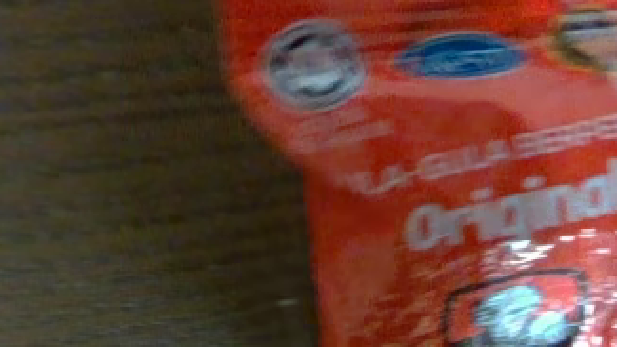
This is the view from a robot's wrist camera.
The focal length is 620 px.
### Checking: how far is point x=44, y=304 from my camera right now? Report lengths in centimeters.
8.7 cm

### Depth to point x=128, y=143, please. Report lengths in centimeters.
8.4 cm

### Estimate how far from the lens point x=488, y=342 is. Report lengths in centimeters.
8.6 cm

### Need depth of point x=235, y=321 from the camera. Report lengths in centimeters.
9.3 cm

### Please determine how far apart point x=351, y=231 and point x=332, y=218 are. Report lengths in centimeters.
0.3 cm

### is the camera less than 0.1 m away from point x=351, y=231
Yes

